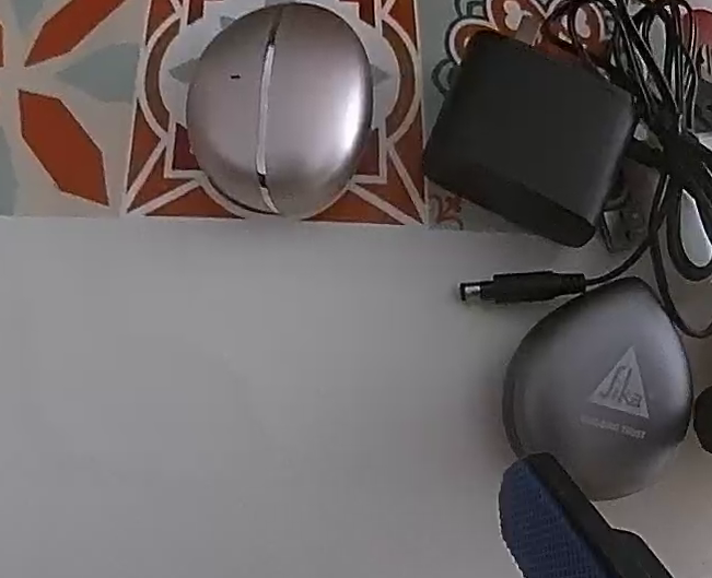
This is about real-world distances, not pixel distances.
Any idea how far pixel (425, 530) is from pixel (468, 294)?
roughly 0.066 meters
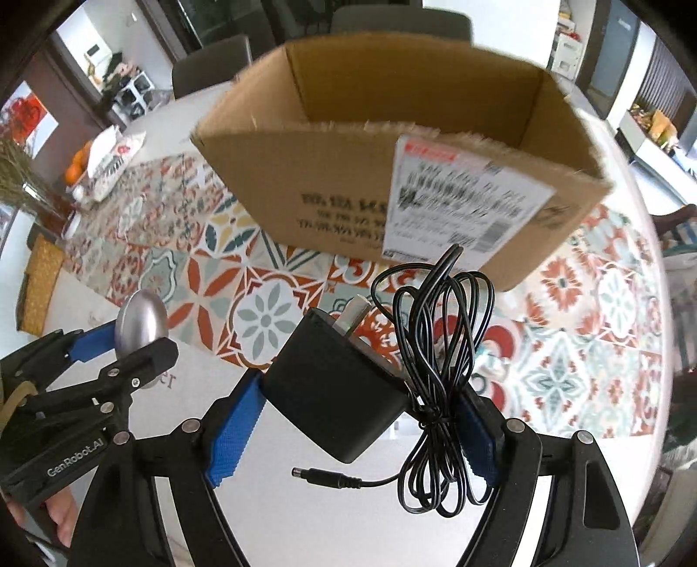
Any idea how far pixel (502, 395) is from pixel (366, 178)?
roughly 0.191 meters
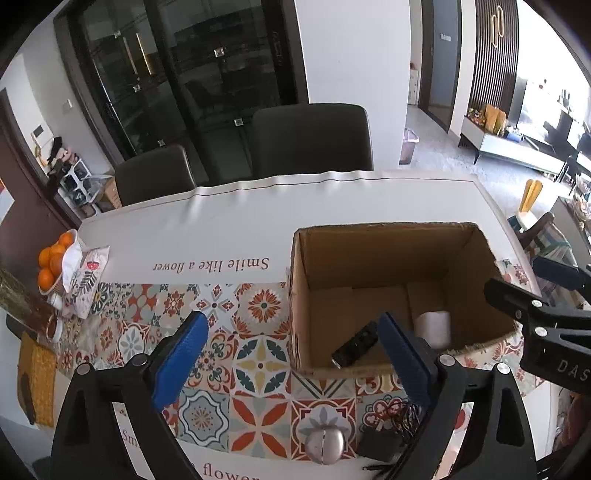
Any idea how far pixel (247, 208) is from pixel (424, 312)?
roughly 0.410 meters
